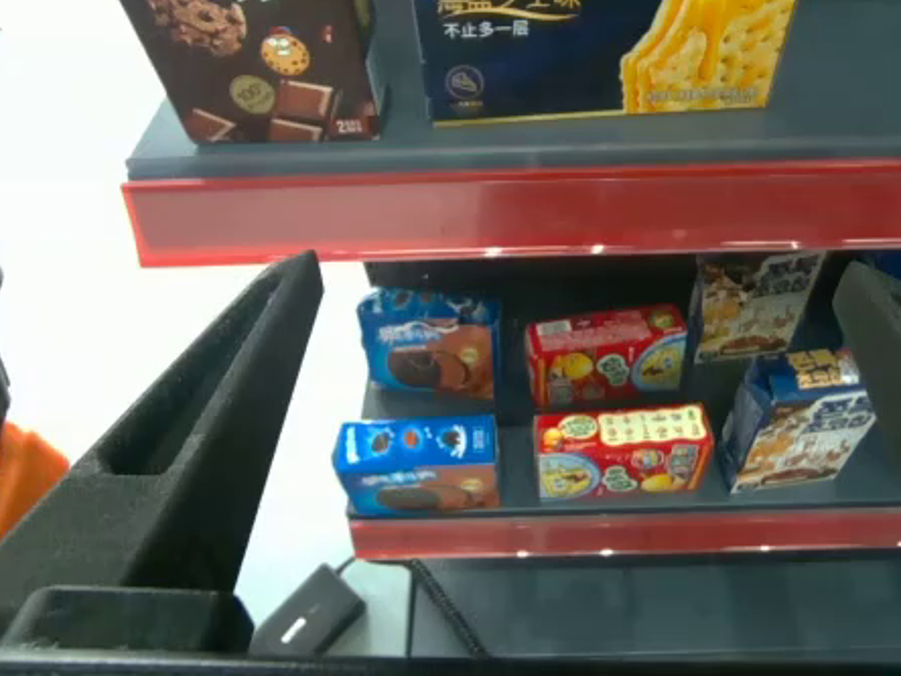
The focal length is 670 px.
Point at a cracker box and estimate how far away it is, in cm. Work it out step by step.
Pixel: (621, 451)
Edges: (539, 458), (711, 446)
Size in the image = √((711 − 539)² + (458 − 446)²) = 172 px
True size ≈ 14.2 cm
Distance from the camera = focal length × true size ÷ size in the image = 670 × 14.2 ÷ 172 = 55.3 cm
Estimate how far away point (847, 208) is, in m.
0.288
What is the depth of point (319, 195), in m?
0.272
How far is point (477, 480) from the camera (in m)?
0.539
